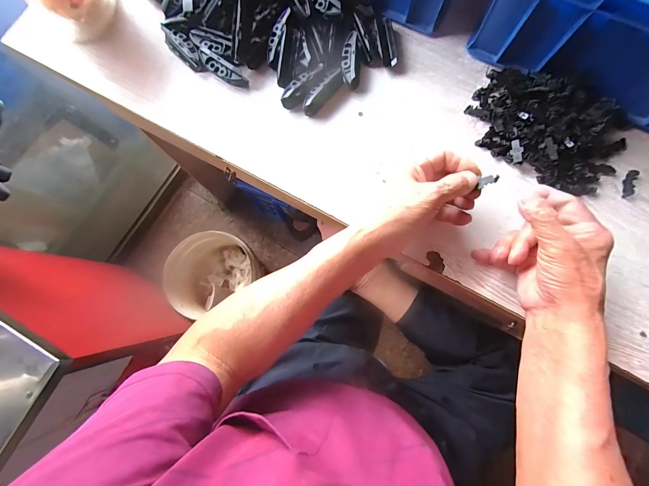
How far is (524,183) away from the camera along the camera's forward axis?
369mm

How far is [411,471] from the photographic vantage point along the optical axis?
276mm

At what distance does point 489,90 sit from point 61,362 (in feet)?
2.207

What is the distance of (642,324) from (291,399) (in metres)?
0.403

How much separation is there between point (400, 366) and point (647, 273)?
811mm

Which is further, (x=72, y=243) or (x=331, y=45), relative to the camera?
(x=72, y=243)

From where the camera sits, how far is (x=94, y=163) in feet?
3.383

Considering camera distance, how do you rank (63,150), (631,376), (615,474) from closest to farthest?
(615,474) → (631,376) → (63,150)

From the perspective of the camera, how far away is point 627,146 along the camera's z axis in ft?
1.223

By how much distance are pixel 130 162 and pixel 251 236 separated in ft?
1.758

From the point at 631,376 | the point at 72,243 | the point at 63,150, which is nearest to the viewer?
the point at 631,376

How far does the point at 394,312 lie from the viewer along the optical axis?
0.538 meters

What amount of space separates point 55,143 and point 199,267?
22.36 inches

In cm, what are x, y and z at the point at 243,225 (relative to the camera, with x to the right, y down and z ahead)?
(-30.9, -6.9, 116.0)

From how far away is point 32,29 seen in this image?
1.311ft

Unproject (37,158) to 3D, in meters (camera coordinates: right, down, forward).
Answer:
(-0.877, -0.260, 0.925)

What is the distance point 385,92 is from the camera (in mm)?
395

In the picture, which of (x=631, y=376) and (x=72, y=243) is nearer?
(x=631, y=376)

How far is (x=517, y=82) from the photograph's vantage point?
1.235 ft

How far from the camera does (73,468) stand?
0.186m

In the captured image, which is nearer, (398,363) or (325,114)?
(325,114)

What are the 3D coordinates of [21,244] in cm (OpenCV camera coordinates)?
(-106.2, 0.6, 106.2)

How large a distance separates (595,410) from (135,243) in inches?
52.40
